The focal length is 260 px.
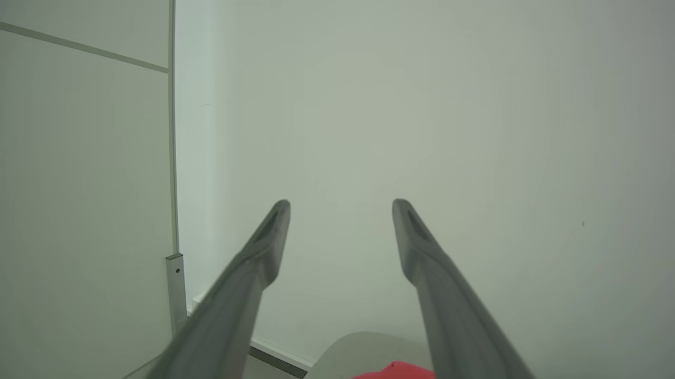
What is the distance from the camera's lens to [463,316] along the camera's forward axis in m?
0.062

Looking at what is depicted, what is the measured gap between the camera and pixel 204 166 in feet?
2.727

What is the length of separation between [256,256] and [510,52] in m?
0.638

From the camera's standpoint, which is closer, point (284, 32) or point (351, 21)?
point (351, 21)

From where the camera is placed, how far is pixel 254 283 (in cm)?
7.5

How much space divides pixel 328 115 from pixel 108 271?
677 mm

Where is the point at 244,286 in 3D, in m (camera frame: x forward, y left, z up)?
(0.071, 0.026, -0.024)

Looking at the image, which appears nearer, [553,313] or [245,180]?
[553,313]

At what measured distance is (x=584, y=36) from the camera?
0.443 metres

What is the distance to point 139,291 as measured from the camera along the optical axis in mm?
680

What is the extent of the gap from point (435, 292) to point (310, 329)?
0.753m

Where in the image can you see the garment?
(395, 371)

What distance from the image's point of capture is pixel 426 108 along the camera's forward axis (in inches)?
22.36

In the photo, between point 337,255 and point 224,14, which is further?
point 224,14

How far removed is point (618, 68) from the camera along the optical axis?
0.429 m

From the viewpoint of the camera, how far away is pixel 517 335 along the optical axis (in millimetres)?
530

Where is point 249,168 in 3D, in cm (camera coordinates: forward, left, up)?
(77.9, 27.2, 10.0)

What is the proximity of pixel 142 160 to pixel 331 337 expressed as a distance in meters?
0.700
